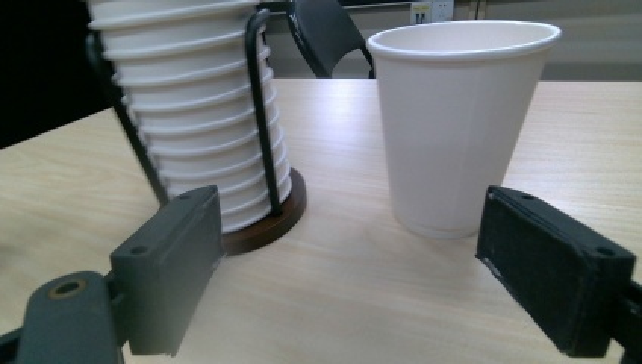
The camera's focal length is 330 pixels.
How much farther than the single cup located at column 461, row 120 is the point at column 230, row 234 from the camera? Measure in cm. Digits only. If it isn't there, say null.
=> 5.1
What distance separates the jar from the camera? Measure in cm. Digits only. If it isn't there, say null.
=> null
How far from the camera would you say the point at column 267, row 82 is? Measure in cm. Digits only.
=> 18.5
